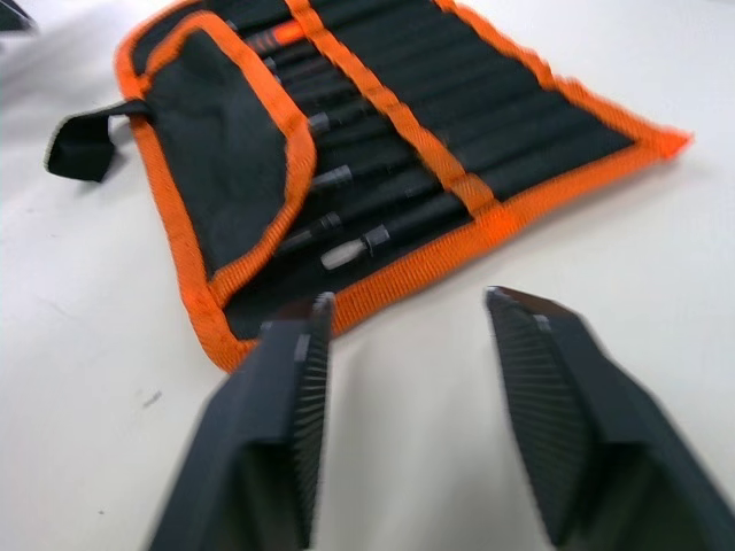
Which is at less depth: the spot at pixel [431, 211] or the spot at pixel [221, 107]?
the spot at pixel [431, 211]

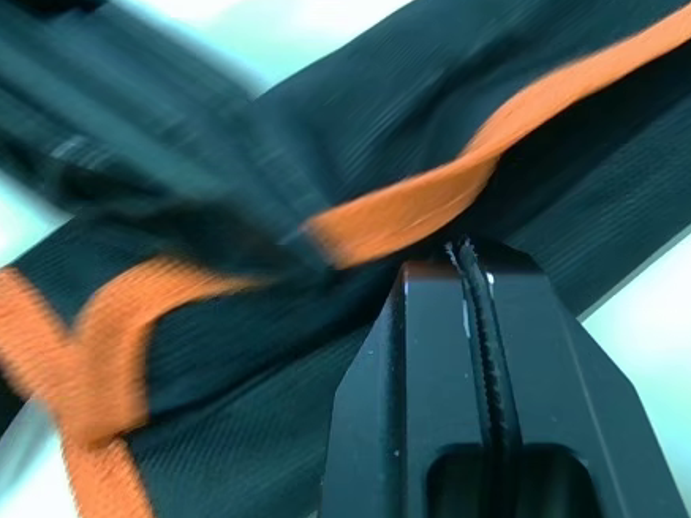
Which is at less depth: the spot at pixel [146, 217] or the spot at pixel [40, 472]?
the spot at pixel [146, 217]

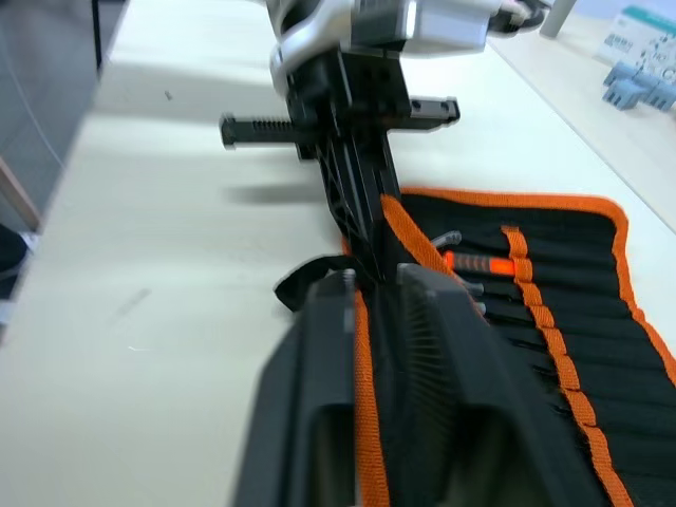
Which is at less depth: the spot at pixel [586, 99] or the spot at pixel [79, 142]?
the spot at pixel [79, 142]

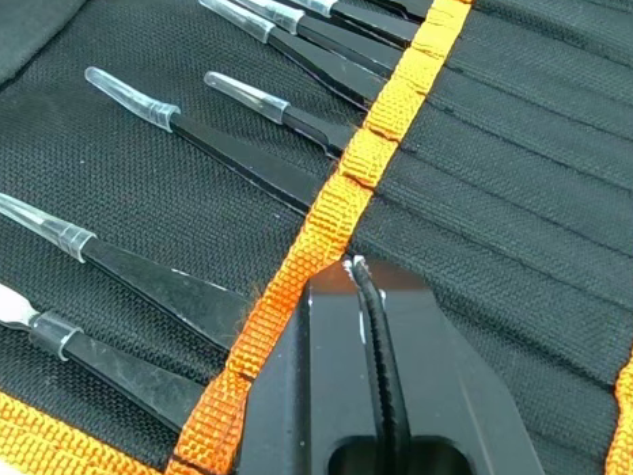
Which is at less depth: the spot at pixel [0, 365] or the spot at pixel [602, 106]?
the spot at pixel [0, 365]

